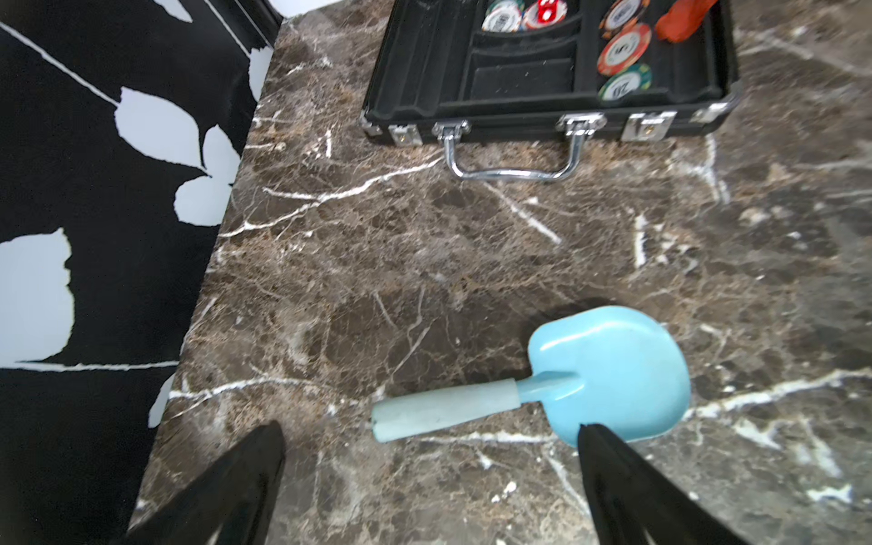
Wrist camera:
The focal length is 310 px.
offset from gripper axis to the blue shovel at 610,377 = 11.5 centimetres right, 5.9 centimetres down
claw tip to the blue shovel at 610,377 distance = 15.2 centimetres
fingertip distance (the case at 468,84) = 29.5 centimetres
